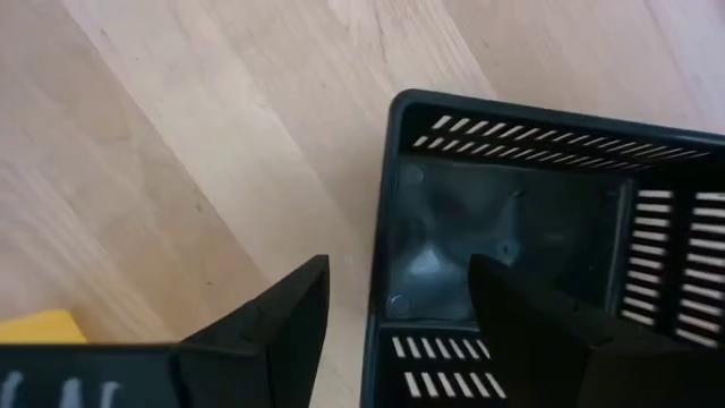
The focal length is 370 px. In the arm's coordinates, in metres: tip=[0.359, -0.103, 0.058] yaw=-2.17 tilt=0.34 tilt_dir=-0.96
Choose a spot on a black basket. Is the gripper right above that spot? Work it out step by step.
Black basket: at (556, 244)
Going straight down, the gripper lands at: (371, 240)
Offset right in the picture ≈ 0.093 m
Offset up in the picture ≈ -0.003 m
Picture right, in the arm's axes = (cos(yaw), sin(yaw)) = (cos(-2.17), sin(-2.17)) = (-0.564, -0.826)
Picture up, in the arm's axes = (-sin(yaw), cos(yaw)) = (0.826, -0.564)
Move = offset right × picture right + offset up × picture up = 0.093 × (-0.564, -0.826) + (-0.003) × (0.826, -0.564) = (-0.055, -0.075) m
Goal = tip + move = (0.359, -0.103) + (-0.055, -0.075) = (0.304, -0.178) m
Length of the move = √((-0.055)² + (-0.075)²) = 0.093 m
Lined up (within 0.02 m)? 0.093 ≥ 0.02, so no
